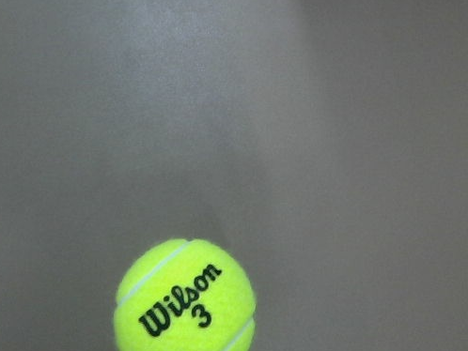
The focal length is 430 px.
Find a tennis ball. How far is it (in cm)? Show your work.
Pixel: (185, 299)
Edges: (117, 297), (255, 297)
Span in the image = 255 - 117 = 138 px
Actual span ≈ 6.5 cm
Depth = focal length * actual span / span in the image = 430 * 6.5 / 138 = 20.3 cm
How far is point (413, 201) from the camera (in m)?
0.27
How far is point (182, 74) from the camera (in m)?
0.28
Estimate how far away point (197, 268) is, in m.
0.20
